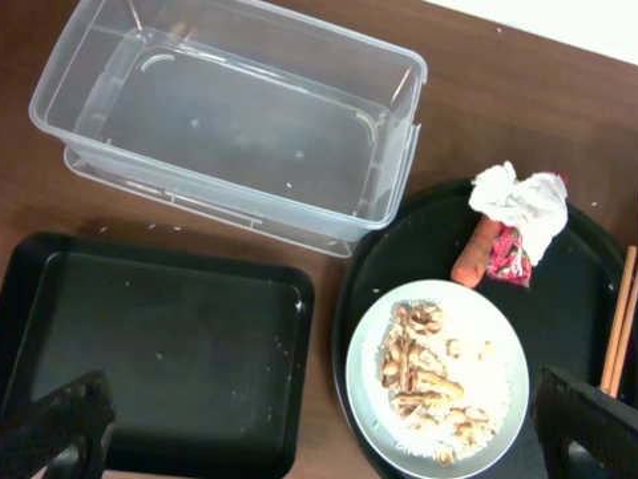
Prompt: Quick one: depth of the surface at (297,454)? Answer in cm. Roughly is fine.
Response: 40

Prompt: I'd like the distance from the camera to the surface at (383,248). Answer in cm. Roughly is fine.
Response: 47

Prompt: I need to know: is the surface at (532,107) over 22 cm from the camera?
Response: Yes

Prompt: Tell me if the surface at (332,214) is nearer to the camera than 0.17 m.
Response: No

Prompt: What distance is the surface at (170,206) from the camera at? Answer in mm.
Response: 451

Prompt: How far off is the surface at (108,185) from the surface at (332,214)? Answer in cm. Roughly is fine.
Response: 25

